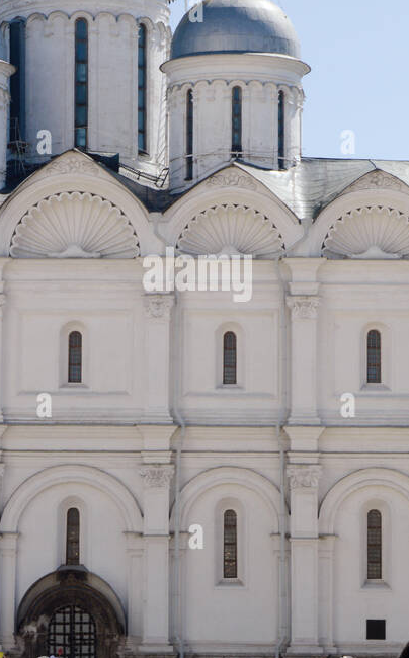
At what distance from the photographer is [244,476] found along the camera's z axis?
45703mm

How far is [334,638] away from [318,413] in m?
5.09

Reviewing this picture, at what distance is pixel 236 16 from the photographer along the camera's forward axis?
48.4 m

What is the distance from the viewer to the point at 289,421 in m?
45.3

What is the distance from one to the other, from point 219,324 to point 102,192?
4036 mm

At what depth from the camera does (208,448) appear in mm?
45604

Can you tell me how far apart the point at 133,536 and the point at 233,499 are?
248cm

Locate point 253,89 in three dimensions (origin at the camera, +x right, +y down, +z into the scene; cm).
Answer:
(118, -574, 4805)

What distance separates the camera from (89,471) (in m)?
45.6

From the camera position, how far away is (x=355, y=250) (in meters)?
46.4

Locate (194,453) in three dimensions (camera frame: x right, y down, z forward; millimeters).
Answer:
(-219, 2821, 45604)

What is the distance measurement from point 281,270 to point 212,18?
681 cm

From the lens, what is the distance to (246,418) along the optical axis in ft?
150

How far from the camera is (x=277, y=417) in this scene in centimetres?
4583

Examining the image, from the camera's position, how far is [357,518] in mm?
45935

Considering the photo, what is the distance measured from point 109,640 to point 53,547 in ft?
8.08

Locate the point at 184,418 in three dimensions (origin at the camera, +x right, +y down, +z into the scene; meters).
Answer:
(-0.45, 2.04, 45.69)

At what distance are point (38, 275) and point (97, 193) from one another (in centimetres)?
232
